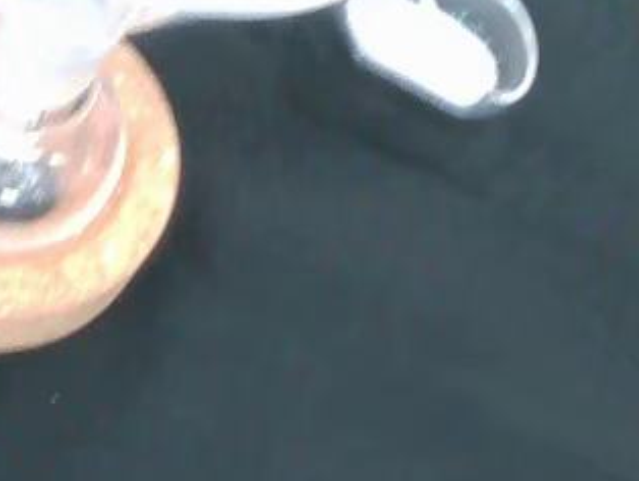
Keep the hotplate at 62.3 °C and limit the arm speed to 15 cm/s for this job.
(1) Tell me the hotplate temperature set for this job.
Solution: The hotplate temperature is set to 62.3 °C.
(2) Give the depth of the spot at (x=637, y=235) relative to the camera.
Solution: 37.5 centimeters
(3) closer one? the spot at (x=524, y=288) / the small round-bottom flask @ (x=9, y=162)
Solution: the small round-bottom flask @ (x=9, y=162)
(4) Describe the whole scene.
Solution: A dark surface fills most of the view and is largely empty. At the left edge, a clear glass object sits on a round, tan-orange base, partly out of frame and blurred. At the top, towards the right, is a pale rounded object with a bright white area inside it.
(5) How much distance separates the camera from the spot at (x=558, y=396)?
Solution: 34.5 centimeters
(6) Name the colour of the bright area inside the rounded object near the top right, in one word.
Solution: White
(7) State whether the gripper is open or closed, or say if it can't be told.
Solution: Can't tell from this view
